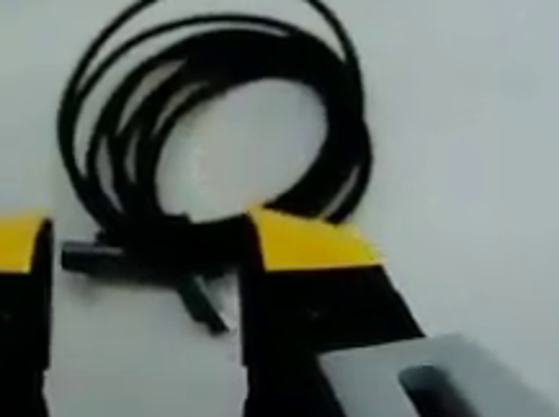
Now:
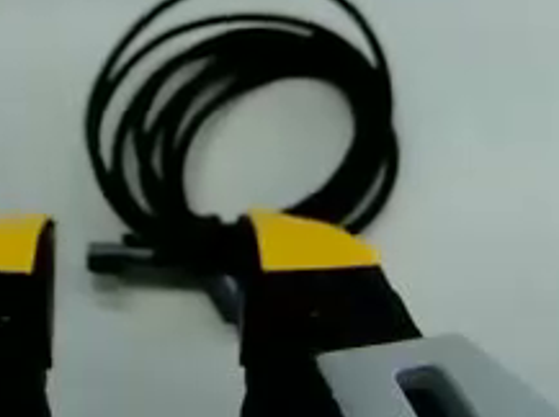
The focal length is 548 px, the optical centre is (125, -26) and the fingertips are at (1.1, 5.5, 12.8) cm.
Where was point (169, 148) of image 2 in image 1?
[142, 150]
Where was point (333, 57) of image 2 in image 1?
[307, 58]
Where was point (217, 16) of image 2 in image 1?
[192, 17]
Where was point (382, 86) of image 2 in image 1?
[354, 85]
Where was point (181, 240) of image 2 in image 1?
[151, 239]
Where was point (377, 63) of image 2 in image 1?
[349, 62]
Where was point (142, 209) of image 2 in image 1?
[115, 209]
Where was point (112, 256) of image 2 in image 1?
[83, 255]
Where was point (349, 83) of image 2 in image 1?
[322, 83]
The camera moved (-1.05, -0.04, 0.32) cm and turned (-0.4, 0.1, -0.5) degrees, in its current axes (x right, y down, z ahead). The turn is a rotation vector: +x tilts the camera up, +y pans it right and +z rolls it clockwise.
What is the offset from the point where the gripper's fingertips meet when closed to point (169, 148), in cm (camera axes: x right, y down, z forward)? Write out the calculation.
Match in image 1: (142, 150)
Lens distortion: small
Corrected for the turn = (142, 150) rotated by (0.4, -0.1, 0.5) degrees = (139, 146)
Disparity in x = 139 - 169 = -30 px
Pixels from centre = 139 - 125 = 14 px
Depth = (focal length · move right - pixels from centre · move ahead) / disparity = (548 · (-1.05) - 14 · 0.32) / (-30) = (-575.4 - 4.48) / (-30) = -579.88 / (-30) = 19.3 cm
Right of the camera ≈ 1.6 cm
Down from the camera ≈ 6.4 cm
Offset = (right, down, depth) - fingertips = (1.6, 6.4, 19.3) - (1.1, 5.5, 12.8) = (0.5, 0.9, 6.5) cm
Would the fingertips close on that exact spot? no
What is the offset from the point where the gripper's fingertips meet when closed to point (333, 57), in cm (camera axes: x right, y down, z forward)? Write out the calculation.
Match in image 1: (307, 58)
Lens distortion: too large to triangulate
Estimated depth ≈ 19.3 cm
Right of the camera ≈ 7.8 cm
Down from the camera ≈ 3.1 cm
Offset = (right, down, depth) - fingertips = (7.8, 3.1, 19.3) - (1.1, 5.5, 12.8) = (6.7, -2.4, 6.5) cm
Would the fingertips close on that exact spot? no
